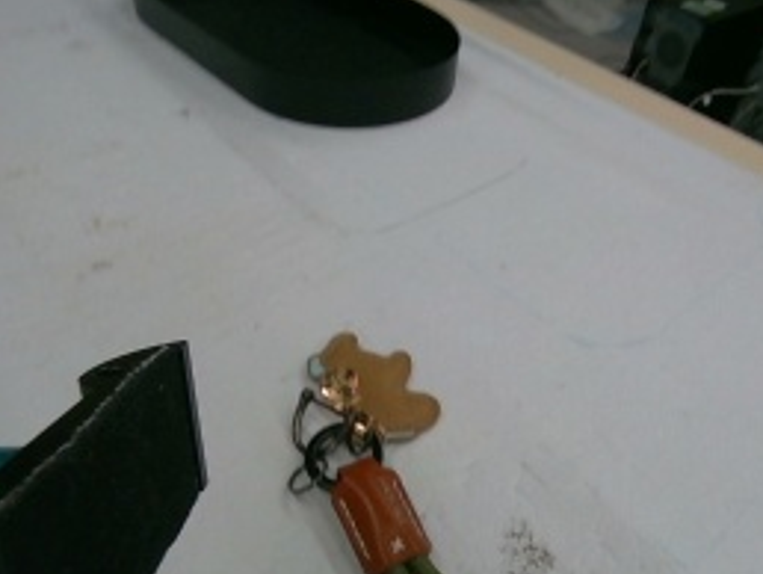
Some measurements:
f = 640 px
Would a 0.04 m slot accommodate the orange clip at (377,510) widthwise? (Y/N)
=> Y
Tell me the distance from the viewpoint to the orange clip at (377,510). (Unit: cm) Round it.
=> The depth is 20 cm.
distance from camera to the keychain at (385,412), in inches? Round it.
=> Depth: 10 in.
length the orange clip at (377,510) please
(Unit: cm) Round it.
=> I'd guess 4 cm.
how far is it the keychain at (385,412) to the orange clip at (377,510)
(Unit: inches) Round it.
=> Approximately 2 in.
